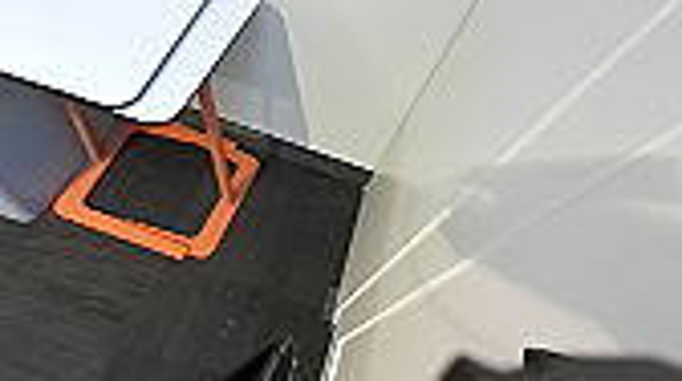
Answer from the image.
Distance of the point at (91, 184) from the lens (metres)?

1.127 metres.

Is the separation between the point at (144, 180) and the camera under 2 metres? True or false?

True

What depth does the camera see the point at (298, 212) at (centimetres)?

Somewhere near 128.4 centimetres.

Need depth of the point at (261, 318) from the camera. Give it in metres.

It's about 1.069 metres away.

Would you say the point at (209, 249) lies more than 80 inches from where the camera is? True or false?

False

